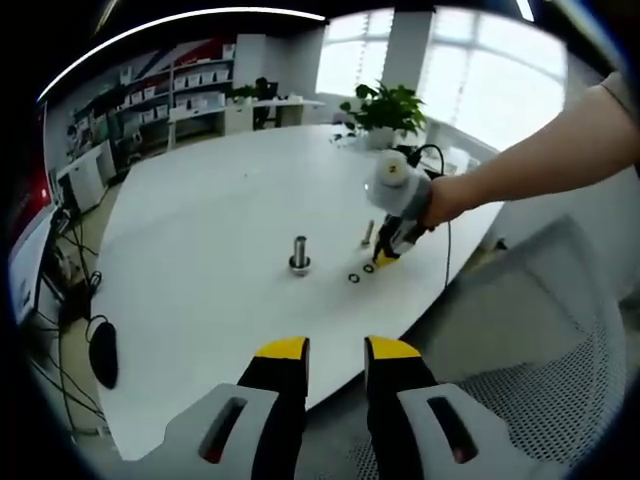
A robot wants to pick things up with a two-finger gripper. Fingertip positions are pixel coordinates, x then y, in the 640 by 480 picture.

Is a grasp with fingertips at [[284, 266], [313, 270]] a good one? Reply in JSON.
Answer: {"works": false, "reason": "misses"}

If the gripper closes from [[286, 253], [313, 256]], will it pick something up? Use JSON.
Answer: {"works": true}

